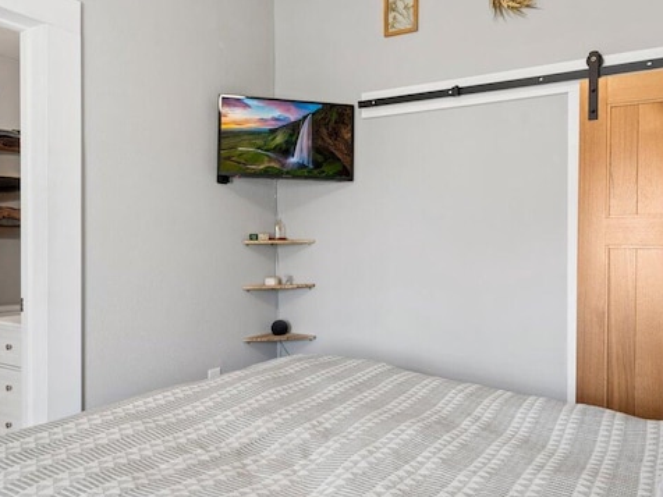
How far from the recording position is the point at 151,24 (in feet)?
8.51

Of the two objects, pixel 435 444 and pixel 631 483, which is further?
pixel 435 444

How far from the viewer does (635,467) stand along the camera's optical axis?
4.41 ft

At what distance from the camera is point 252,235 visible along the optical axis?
3.14 metres

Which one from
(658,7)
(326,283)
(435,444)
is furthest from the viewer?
(326,283)

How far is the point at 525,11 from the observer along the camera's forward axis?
2526 millimetres

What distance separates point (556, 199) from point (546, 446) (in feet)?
4.25

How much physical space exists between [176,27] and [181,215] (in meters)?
0.90

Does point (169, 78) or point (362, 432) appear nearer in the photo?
point (362, 432)

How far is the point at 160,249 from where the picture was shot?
2.67 metres

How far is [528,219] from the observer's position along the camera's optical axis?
8.31 ft

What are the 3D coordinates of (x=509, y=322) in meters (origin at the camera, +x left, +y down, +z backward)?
(-0.86, 0.36, -2.60)

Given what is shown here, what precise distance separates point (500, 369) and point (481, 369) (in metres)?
0.10

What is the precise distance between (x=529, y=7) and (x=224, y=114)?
1.56 m

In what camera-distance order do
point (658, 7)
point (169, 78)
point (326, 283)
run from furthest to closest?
point (326, 283), point (169, 78), point (658, 7)

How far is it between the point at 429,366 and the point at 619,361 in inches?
36.0

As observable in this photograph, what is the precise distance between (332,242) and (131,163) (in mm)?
1137

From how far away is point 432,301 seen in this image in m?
2.82

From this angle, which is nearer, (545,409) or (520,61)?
(545,409)

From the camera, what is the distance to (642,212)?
7.33ft

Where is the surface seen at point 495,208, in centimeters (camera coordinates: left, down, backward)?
(-80, -20, -263)

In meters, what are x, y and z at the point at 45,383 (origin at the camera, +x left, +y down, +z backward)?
(1.09, 0.52, -2.21)

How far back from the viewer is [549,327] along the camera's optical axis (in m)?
2.49
